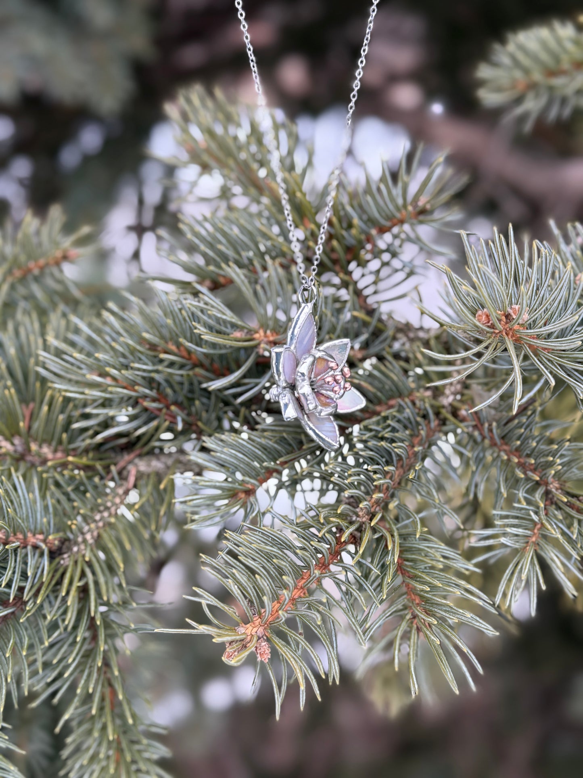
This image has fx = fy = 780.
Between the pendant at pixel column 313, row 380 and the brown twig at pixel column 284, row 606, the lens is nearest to the brown twig.
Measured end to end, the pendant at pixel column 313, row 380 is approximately 4 centimeters.
